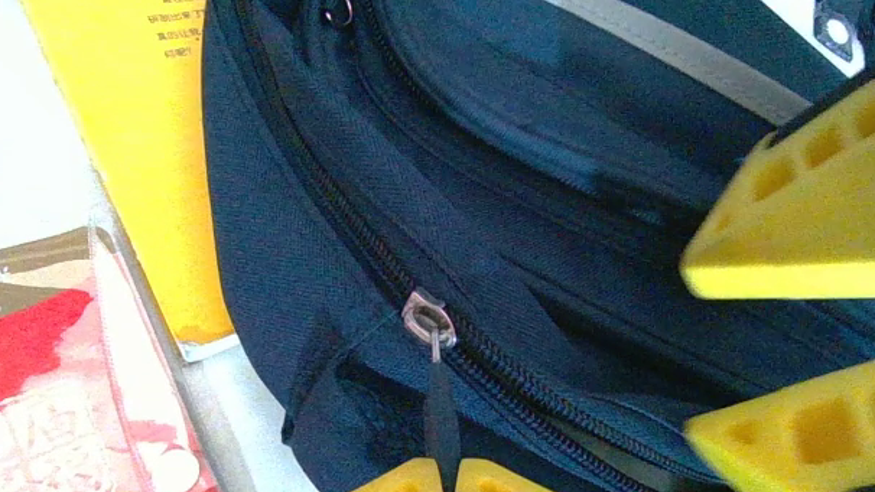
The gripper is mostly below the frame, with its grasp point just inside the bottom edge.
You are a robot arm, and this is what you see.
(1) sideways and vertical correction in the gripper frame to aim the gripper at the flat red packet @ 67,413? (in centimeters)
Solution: left: 10.8; down: 3.2
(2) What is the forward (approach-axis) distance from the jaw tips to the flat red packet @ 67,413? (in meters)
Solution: 0.055
